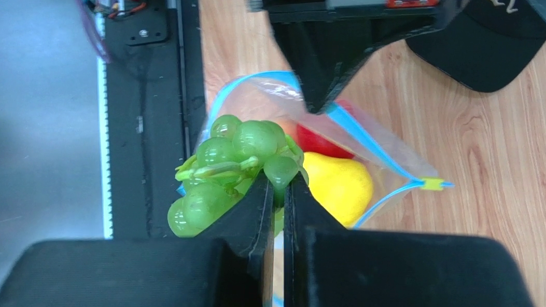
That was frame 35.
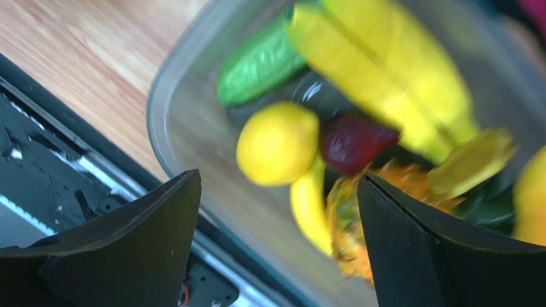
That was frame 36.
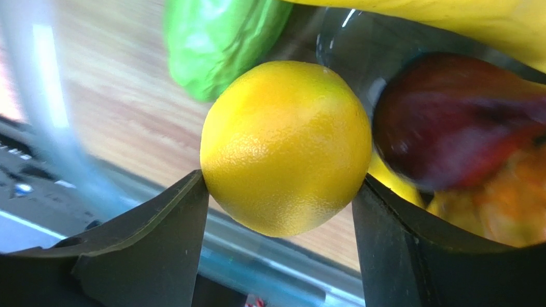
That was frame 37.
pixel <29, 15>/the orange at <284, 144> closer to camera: The orange at <284, 144>
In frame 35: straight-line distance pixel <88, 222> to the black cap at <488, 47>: 0.60 m
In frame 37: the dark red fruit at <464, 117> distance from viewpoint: 0.11 m
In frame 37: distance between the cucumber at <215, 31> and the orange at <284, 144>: 0.05 m
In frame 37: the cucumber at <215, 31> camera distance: 0.12 m
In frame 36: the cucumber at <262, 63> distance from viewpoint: 0.26 m
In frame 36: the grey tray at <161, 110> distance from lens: 0.25 m
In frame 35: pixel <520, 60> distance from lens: 0.42 m
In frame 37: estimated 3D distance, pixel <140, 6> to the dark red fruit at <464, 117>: 0.16 m
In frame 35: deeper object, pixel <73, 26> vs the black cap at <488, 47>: Pixel <73, 26>
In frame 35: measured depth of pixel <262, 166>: 0.14 m
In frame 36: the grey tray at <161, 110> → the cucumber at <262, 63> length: 0.09 m
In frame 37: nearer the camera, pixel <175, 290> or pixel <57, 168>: Pixel <175, 290>
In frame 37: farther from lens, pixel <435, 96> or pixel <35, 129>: Pixel <35, 129>
